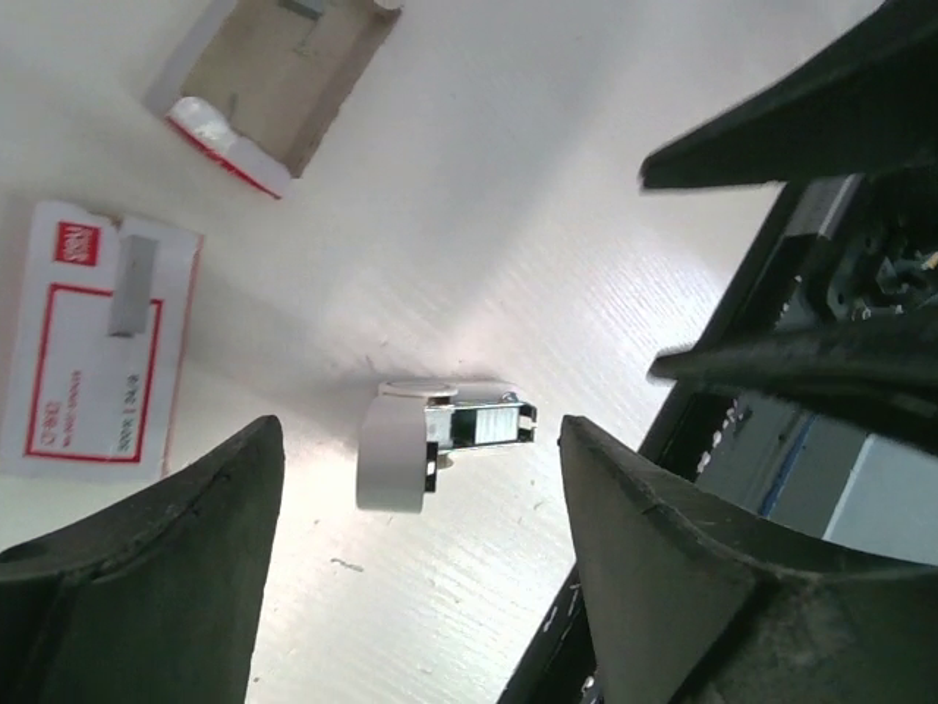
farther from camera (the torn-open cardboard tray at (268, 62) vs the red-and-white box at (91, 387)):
torn-open cardboard tray
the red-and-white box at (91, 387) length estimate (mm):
64
